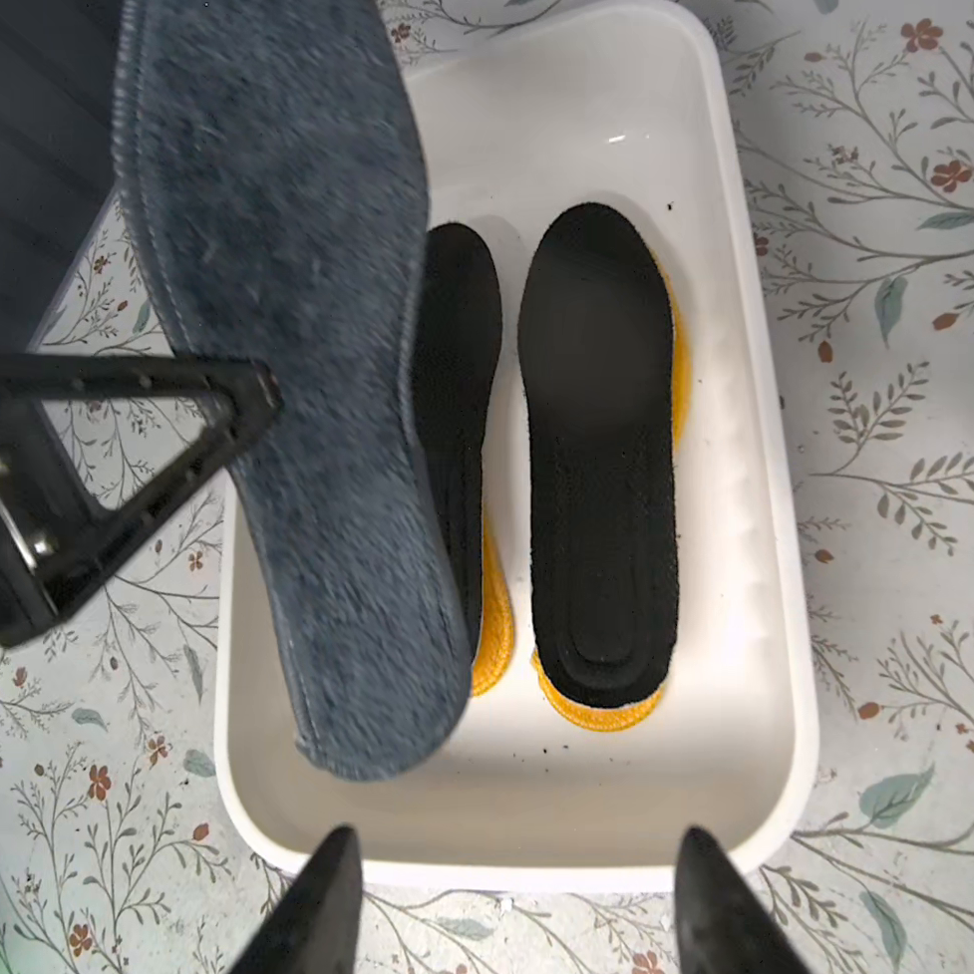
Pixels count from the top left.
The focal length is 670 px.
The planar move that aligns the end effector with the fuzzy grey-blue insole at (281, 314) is seven centimetres left and four centimetres up.
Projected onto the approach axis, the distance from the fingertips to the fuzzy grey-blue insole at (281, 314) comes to fourteen centimetres.
